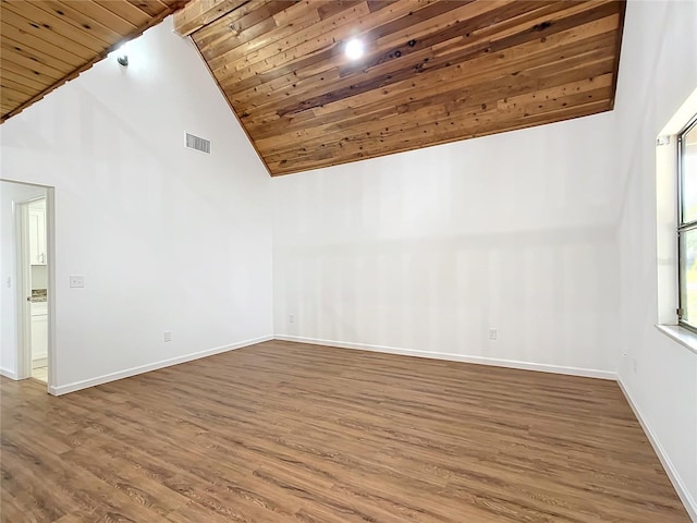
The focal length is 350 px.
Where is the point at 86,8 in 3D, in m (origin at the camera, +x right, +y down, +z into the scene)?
(-1.02, -0.99, 1.36)

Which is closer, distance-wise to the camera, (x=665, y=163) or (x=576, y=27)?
(x=665, y=163)

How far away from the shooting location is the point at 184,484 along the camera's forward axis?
2033mm

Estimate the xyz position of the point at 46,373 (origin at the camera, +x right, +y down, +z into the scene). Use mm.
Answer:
(-3730, 1378, 4301)

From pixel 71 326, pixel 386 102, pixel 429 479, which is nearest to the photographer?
pixel 429 479

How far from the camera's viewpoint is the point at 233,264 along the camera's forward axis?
18.0ft

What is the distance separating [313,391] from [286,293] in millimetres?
2699

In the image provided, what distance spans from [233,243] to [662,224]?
5019mm

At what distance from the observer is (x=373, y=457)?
7.54 feet

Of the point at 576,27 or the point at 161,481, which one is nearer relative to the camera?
the point at 161,481

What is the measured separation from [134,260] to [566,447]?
4.61 m

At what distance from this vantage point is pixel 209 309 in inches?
199

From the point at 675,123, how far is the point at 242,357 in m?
4.92

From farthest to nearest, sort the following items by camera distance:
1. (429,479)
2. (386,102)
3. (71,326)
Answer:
1. (386,102)
2. (71,326)
3. (429,479)

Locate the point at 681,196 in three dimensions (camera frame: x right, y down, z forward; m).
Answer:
(2.07, -0.40, 2.17)

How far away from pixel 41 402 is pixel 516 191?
5464 mm

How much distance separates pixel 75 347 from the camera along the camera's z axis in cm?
364

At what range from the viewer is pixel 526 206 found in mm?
4125

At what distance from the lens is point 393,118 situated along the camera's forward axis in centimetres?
447

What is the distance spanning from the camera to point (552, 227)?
398 cm

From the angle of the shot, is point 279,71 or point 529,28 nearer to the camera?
point 529,28

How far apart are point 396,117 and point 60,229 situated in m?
3.95

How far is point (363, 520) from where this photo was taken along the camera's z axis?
1.72m
